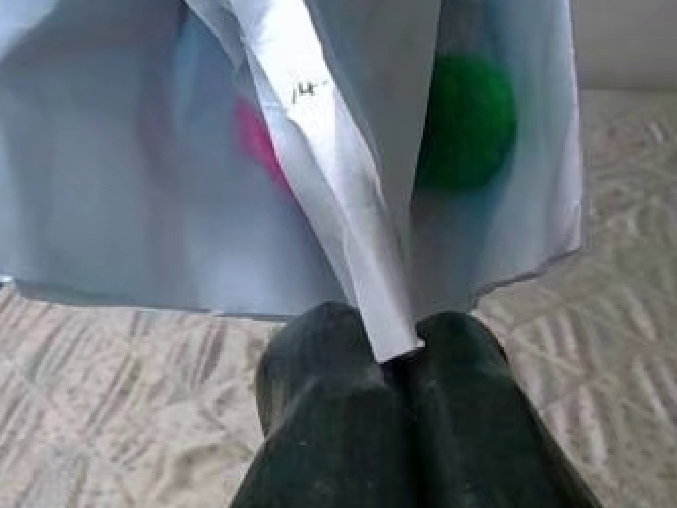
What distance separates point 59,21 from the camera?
0.381ft

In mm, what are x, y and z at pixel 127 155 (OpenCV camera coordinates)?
(-32, -15, 125)

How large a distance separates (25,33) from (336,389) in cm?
7.1

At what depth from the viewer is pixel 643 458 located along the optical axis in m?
0.654

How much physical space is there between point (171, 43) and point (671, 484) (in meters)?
0.611

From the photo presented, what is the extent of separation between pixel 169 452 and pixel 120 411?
6.9 cm

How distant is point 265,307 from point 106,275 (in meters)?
0.024

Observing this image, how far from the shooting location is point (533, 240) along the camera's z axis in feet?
0.390

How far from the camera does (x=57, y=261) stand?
0.378ft

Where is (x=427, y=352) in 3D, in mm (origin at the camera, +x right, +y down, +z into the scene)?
(9, 11, 87)

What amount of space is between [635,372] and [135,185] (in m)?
0.701

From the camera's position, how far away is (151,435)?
25.93 inches

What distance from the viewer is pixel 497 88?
124 mm

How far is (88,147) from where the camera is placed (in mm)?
120

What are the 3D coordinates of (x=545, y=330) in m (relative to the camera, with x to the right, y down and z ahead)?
(0.200, 0.075, 0.799)

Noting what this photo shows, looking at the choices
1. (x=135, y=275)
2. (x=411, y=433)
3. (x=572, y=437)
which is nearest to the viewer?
(x=411, y=433)

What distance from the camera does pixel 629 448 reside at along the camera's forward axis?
66.3cm

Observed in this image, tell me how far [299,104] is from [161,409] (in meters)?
0.623

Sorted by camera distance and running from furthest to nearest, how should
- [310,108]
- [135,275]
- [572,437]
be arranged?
1. [572,437]
2. [135,275]
3. [310,108]

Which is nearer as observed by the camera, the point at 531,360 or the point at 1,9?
the point at 1,9

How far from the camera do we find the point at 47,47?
116 millimetres

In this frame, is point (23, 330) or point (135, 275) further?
point (23, 330)
